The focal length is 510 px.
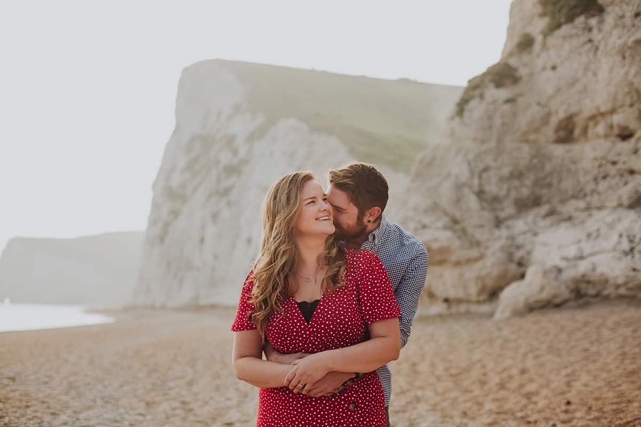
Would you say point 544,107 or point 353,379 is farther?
point 544,107

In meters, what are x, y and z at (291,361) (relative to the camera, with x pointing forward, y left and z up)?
(2.10, 0.12, -0.61)

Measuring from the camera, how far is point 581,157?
12484 millimetres

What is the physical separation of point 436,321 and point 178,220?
28.3m

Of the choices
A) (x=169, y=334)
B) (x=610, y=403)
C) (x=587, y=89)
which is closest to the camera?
(x=610, y=403)

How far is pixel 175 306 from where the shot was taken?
3322cm

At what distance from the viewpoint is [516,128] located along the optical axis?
13.9 m

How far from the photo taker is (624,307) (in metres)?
9.63

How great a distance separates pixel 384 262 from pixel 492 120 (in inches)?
512

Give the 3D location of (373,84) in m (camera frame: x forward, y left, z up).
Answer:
(57.19, -5.97, 14.50)

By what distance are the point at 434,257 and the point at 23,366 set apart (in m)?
9.72

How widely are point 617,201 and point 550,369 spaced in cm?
579

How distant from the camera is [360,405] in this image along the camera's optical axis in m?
2.17

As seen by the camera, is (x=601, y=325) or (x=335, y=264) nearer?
(x=335, y=264)

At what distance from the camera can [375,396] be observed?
224cm

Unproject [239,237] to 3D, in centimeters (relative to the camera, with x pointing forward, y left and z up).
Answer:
(3083, 490, -147)

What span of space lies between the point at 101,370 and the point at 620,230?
429 inches

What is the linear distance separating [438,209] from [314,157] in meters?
14.9

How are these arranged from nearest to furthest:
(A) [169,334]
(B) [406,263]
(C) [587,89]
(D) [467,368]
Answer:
(B) [406,263] < (D) [467,368] < (C) [587,89] < (A) [169,334]

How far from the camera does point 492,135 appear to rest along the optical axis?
14273 mm

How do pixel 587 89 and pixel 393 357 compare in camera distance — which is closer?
pixel 393 357

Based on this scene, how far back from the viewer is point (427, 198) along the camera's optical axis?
48.2 ft

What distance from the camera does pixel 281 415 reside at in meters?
2.16
